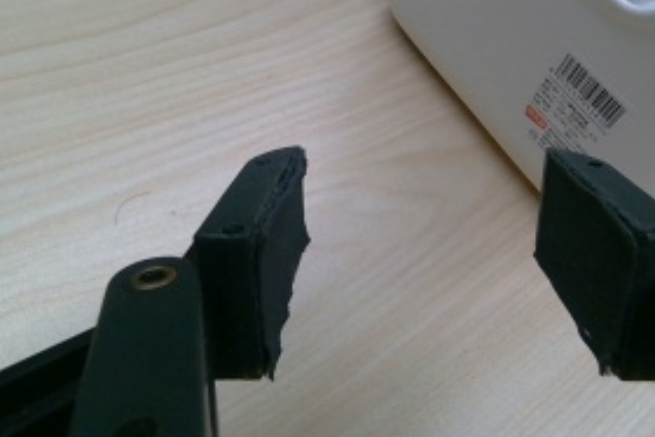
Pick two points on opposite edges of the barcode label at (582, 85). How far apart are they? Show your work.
Actual span ~ 2.3 cm
Endpoints: (562, 65), (617, 120)
Span in pixels = sqrt((617 - 562)**2 + (120 - 65)**2) = 78 px
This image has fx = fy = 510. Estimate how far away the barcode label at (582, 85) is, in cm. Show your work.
Depth = focal length * actual span / span in pixels = 510 * 2.3 / 78 = 15.0 cm
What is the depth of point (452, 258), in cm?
17.7
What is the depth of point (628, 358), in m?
0.077
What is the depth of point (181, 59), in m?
0.204
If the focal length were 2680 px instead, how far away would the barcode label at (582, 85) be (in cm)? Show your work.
Depth = focal length * actual span / span in pixels = 2680 * 2.3 / 78 = 79.0 cm
